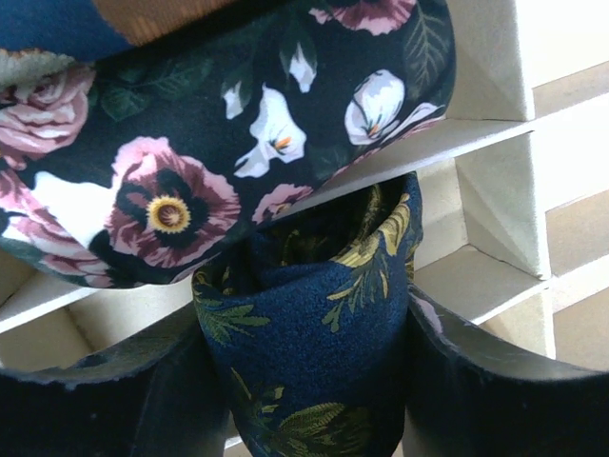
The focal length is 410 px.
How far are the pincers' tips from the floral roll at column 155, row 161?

roughly 9.2 cm

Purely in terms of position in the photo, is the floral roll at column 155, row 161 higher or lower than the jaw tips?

higher

